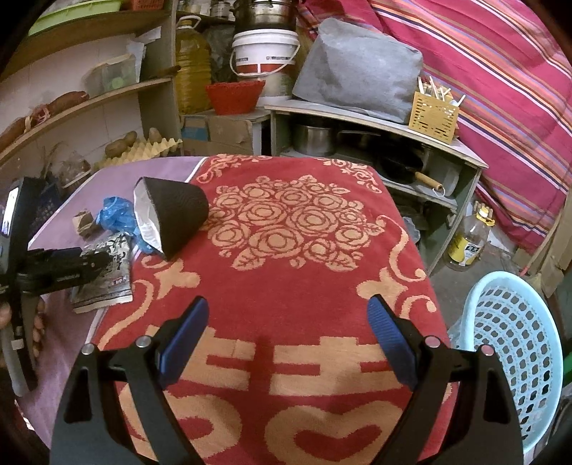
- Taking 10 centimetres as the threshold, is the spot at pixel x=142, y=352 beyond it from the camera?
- no
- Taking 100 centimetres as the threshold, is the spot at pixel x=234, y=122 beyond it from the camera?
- no
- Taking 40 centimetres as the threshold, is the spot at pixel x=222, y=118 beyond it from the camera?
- yes
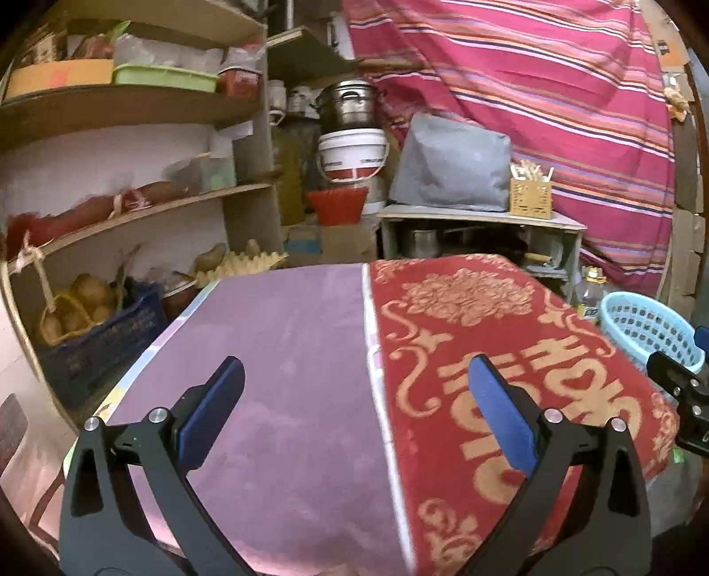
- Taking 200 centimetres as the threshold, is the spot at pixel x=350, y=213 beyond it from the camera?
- no
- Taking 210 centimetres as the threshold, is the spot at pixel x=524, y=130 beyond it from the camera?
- no
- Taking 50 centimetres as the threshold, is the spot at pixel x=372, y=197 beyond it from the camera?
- yes
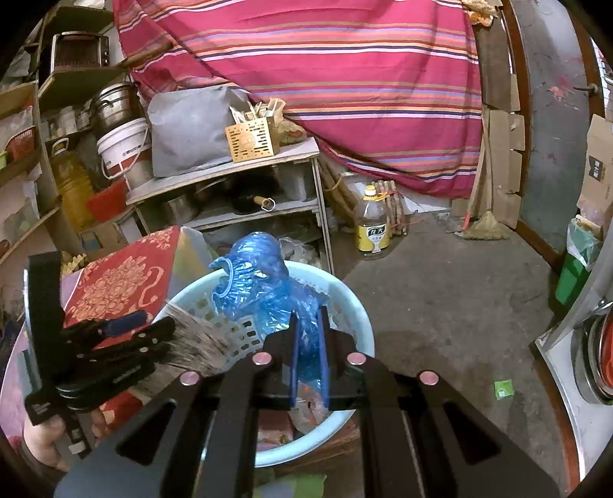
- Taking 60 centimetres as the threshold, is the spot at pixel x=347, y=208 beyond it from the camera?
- yes
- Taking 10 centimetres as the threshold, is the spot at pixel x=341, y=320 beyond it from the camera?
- yes
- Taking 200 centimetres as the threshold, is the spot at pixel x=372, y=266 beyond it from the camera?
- no
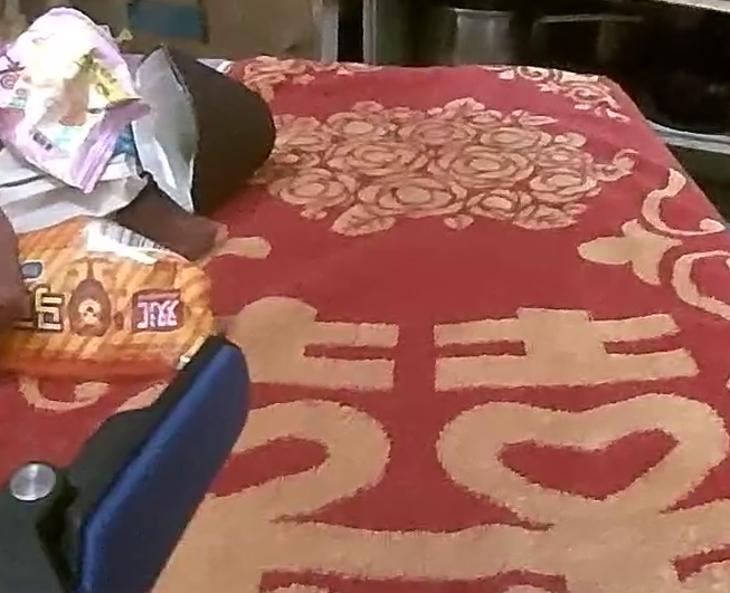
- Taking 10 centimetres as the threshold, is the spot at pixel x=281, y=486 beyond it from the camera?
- yes
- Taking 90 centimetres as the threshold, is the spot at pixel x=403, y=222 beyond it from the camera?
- no
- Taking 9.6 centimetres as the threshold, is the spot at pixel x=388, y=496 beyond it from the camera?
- yes
